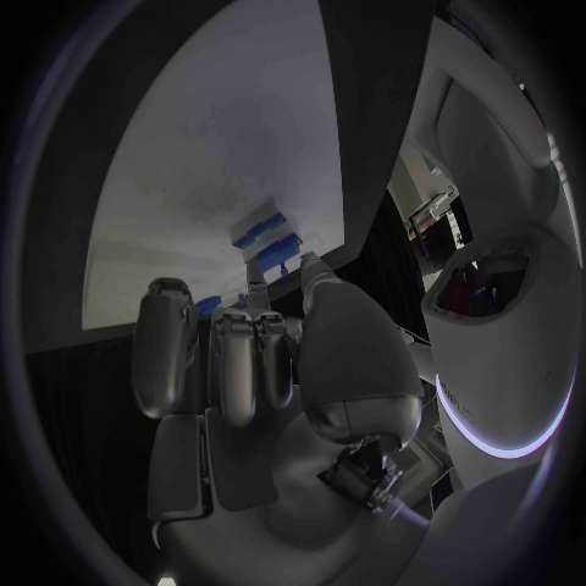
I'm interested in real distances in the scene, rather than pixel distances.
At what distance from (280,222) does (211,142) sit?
91 mm

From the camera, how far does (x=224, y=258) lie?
194 mm

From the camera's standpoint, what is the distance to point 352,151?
11.7cm

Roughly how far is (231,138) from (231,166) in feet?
0.06

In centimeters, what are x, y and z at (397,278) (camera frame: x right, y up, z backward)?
(101.1, 9.9, -133.4)

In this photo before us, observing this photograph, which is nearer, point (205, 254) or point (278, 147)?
point (278, 147)

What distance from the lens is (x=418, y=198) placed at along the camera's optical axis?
105.2 cm

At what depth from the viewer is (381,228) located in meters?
1.37

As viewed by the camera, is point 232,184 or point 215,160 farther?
point 232,184

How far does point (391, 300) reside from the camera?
4.448 feet

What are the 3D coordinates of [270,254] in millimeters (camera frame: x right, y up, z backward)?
(-21, 34, -181)

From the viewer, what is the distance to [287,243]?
0.17 meters

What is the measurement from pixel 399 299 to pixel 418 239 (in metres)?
0.51

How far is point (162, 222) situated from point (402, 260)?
1686 millimetres

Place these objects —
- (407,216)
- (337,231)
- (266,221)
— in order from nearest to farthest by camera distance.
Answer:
1. (266,221)
2. (337,231)
3. (407,216)

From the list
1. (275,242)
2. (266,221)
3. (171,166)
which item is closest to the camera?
(171,166)

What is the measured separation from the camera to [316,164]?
11.8 centimetres

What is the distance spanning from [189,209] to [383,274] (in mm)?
1596

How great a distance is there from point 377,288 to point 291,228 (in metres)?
1.48

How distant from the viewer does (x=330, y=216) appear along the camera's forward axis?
21.6 cm

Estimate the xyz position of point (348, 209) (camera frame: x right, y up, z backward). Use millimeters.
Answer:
(88, 98, -221)

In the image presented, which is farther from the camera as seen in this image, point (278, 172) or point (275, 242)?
point (275, 242)

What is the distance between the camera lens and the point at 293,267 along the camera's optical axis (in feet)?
1.24
